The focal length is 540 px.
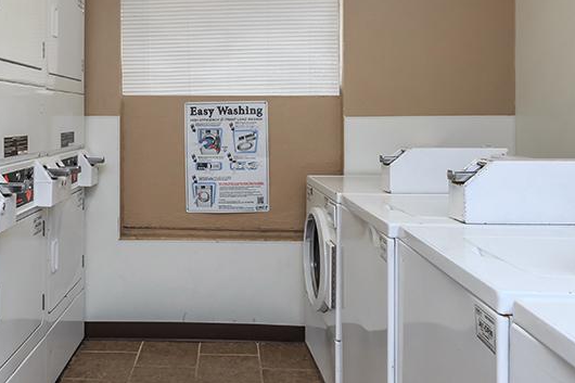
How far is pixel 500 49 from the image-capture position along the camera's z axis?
11.1 feet

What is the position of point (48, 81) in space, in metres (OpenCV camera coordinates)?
(-1.11, -0.50, 2.28)

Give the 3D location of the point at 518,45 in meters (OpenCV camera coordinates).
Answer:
(1.32, -0.89, 3.36)

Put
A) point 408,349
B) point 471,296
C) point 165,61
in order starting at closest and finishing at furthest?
1. point 471,296
2. point 408,349
3. point 165,61

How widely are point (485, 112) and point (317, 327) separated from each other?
163cm

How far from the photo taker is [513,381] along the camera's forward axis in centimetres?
115

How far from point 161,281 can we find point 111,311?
35cm

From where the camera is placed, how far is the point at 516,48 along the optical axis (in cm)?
337

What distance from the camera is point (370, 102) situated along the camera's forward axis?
3.32 metres

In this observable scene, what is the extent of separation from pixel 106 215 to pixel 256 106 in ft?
3.71

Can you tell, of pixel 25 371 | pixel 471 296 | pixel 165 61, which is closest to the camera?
pixel 471 296

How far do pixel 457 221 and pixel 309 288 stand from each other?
1.28 meters

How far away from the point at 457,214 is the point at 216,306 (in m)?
1.85

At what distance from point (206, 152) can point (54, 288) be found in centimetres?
119

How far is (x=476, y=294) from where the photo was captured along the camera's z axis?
1.23 m

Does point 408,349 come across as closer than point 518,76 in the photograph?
Yes

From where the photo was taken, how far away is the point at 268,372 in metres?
2.95

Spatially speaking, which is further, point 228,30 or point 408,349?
point 228,30

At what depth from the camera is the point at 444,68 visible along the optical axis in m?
3.36

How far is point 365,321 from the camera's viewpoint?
208cm

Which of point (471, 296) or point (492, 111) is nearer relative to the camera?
point (471, 296)

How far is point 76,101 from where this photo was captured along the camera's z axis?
280cm

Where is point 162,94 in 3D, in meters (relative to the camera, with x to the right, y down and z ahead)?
(-0.78, -0.60, 3.17)
